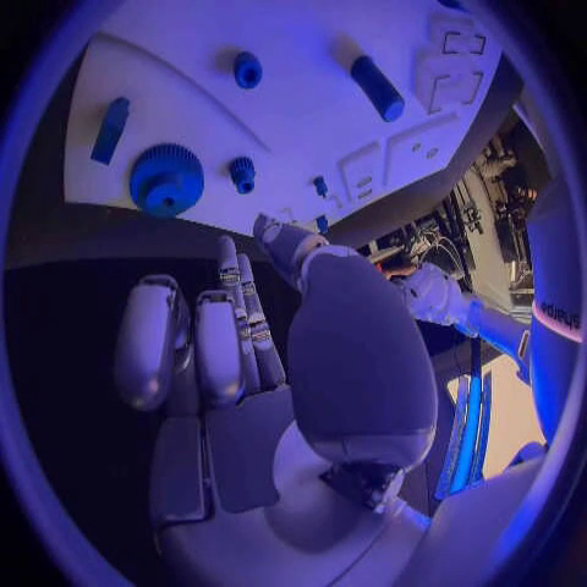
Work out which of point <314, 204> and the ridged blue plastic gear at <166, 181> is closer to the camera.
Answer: Going with the ridged blue plastic gear at <166, 181>.
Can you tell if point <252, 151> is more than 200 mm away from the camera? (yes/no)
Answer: No
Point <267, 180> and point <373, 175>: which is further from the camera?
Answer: Looks like point <373, 175>.
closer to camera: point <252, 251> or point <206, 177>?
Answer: Point <206, 177>, it seems.
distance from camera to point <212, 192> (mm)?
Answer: 142 mm, roughly.
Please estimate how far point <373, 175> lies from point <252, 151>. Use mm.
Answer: approx 170 mm
